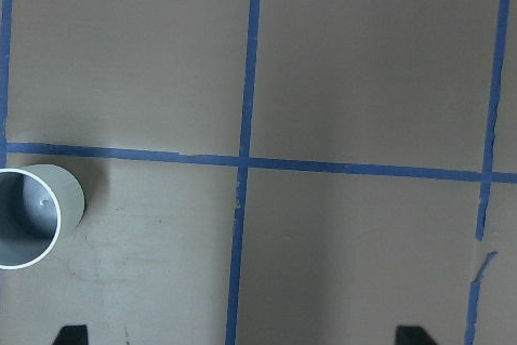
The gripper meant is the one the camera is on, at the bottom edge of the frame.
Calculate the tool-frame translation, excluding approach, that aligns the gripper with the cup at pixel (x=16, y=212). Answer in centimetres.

left 19.7 cm / down 3.6 cm

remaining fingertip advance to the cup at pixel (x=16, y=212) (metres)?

~0.339 m

